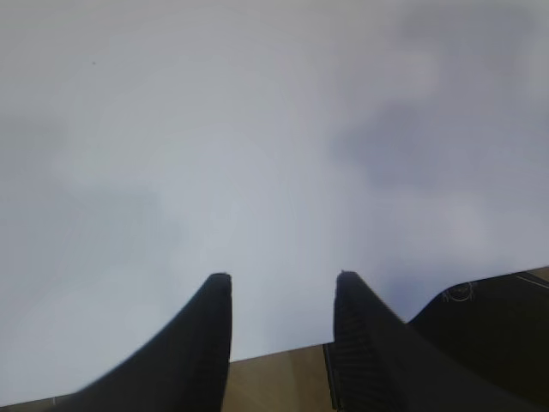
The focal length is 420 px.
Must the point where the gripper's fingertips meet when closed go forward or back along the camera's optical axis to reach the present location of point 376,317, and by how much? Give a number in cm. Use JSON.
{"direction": "back", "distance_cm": 2.9}

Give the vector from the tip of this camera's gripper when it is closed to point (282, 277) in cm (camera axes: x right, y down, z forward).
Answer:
(0.4, 3.5, 21.0)

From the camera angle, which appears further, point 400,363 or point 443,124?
point 443,124

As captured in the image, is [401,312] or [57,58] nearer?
[401,312]

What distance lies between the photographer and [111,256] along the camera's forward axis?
0.34 m

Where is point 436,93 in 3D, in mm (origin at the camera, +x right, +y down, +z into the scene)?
(129, -79, 339)

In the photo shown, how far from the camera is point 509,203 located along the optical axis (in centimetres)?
32.6

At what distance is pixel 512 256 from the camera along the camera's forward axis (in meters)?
0.32

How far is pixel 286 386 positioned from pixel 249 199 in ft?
2.22

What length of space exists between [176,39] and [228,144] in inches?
3.99

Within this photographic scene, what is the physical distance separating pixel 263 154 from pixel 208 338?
262mm

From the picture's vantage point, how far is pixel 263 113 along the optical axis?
0.35m

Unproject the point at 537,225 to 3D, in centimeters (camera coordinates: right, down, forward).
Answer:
(19.9, 2.5, 32.3)

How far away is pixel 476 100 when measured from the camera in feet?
1.10

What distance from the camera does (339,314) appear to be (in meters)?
0.11

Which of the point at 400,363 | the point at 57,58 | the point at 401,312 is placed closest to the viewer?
the point at 400,363

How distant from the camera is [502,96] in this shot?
1.100 ft

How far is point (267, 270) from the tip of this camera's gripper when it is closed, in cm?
21.4

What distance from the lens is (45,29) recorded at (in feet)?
1.20

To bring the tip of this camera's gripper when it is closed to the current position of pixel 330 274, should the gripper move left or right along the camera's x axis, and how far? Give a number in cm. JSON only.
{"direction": "right", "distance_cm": 4.1}

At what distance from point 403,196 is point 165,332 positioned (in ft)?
0.91

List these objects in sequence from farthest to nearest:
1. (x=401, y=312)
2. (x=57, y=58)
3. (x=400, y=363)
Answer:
(x=57, y=58)
(x=401, y=312)
(x=400, y=363)

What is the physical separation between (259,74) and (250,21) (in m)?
0.05

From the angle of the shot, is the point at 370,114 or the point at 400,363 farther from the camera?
the point at 370,114

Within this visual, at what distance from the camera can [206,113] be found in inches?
13.77

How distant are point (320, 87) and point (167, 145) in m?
0.13

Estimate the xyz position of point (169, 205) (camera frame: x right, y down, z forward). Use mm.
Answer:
(-85, 11, 343)
